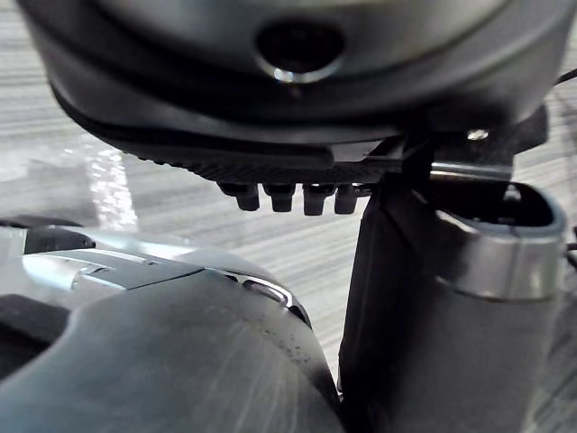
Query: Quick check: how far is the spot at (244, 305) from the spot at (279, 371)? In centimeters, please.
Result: 4.1 centimeters
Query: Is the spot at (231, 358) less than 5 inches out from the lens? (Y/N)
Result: Y
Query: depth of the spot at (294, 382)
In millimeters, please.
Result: 79 millimeters
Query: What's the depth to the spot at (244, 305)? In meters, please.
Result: 0.117 meters
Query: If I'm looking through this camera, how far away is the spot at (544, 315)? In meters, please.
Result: 0.041 meters
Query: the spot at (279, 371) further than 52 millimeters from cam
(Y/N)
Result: Y
